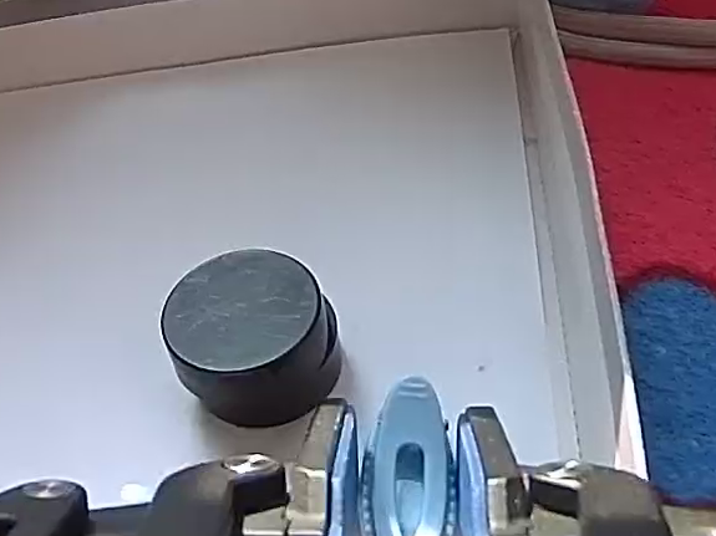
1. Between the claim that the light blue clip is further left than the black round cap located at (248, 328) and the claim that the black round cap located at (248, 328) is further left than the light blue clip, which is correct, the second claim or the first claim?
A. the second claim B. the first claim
A
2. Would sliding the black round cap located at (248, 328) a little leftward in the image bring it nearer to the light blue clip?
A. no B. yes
A
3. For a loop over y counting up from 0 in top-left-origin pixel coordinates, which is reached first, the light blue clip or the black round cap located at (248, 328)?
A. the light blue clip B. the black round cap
B
